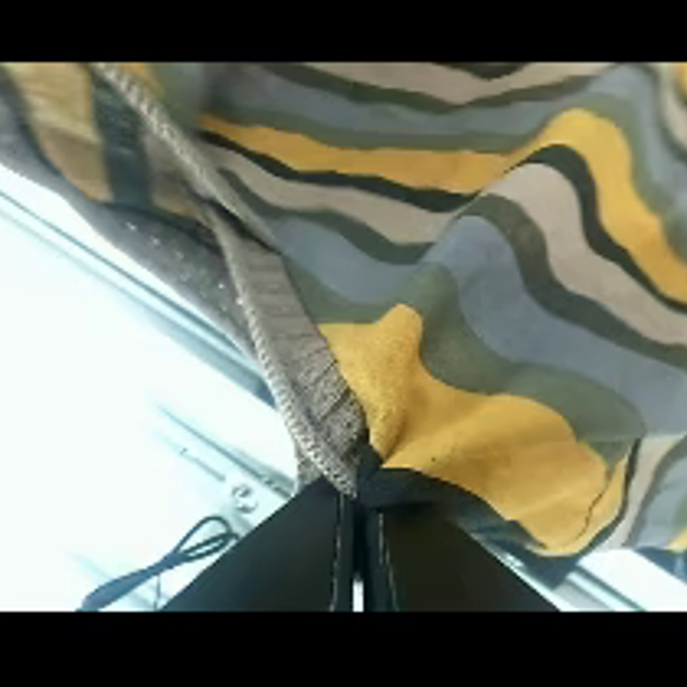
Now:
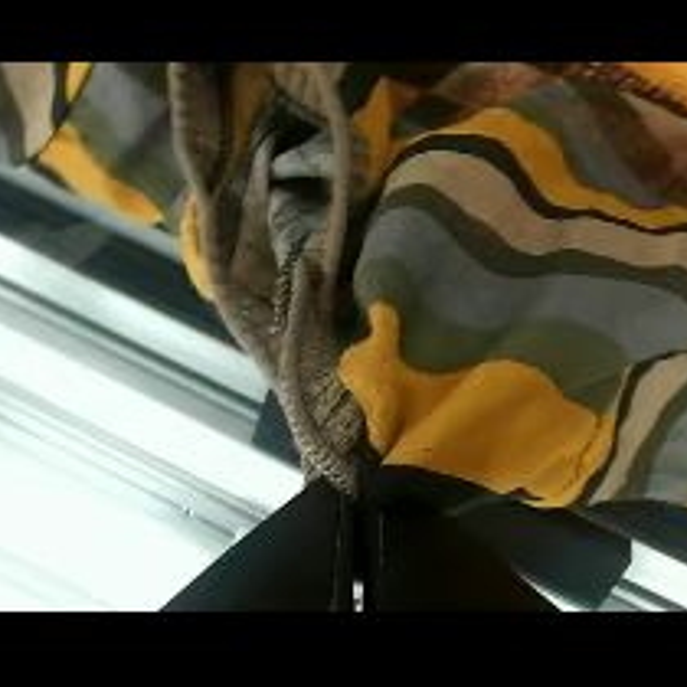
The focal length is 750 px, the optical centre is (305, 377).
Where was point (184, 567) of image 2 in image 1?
[164, 512]
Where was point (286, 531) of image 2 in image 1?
on the gripper
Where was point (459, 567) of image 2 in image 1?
on the gripper
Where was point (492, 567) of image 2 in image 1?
on the gripper
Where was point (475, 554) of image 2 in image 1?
on the gripper
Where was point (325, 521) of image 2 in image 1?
on the gripper
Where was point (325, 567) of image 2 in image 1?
on the gripper
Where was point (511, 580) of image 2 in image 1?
on the gripper
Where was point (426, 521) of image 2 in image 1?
on the gripper
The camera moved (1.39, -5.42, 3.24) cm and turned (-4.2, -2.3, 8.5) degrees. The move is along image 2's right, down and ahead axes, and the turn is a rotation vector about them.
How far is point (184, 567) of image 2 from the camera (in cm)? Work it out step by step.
Match in image 1: (164, 512)
Lens distortion: small
Corrected for the turn = (164, 512) rotated by (4.2, 2.3, -8.5) degrees = (213, 472)
Disparity in y = 472 - 567 = -95 px
Pixels from centre = 472 - 377 = 95 px
Depth = (focal length * move down - pixels from centre * move ahead) / disparity = (750 * (-5.42) - 95 * 3.24) / (-95) = (-4065 - 307.8) / (-95) = -4372.8 / (-95) = 46.0 cm
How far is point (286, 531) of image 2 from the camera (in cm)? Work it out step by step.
Match in image 1: it moves with the camera, so can't triangulate
Estimated depth ~ 12.5 cm
